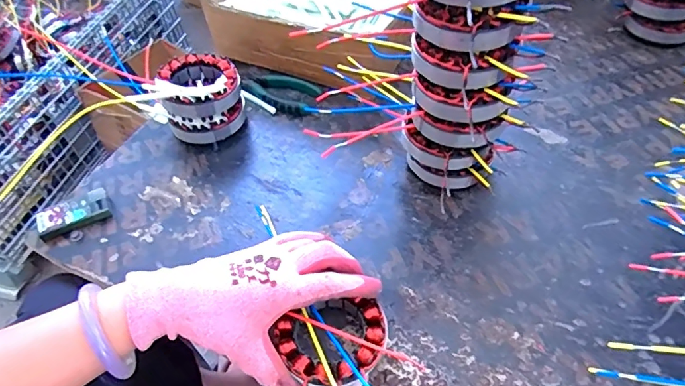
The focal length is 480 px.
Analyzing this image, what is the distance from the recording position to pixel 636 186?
19.05 inches

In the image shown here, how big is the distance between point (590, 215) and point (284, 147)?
32.3cm

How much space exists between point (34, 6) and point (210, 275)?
141.3 cm

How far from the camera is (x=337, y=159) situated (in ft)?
1.706

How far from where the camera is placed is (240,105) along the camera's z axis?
53.6 centimetres

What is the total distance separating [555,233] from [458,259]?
10.0cm

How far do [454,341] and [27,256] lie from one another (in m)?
0.975

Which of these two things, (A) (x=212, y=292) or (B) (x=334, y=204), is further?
(B) (x=334, y=204)

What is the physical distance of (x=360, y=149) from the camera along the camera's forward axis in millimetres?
529

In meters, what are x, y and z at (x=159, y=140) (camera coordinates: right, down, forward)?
(-0.209, -0.060, 0.546)

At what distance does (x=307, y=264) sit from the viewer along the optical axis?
359mm

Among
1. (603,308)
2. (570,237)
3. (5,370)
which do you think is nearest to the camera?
(5,370)

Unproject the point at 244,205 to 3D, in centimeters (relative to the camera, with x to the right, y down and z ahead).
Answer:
(-10.0, 1.2, 48.4)

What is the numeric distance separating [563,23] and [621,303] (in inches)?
17.11

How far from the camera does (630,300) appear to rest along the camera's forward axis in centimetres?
40.5

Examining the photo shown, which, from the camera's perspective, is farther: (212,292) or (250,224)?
(250,224)

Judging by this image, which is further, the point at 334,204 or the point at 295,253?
the point at 334,204

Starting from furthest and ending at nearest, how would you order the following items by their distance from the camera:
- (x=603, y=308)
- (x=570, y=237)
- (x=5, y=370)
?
(x=570, y=237)
(x=603, y=308)
(x=5, y=370)

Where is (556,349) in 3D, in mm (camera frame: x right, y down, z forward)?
(171, 125, 381)

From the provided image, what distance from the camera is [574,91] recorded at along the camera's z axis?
583mm

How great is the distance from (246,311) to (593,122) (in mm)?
448

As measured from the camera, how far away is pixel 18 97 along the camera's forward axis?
0.948m

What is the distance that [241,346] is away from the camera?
1.093 feet
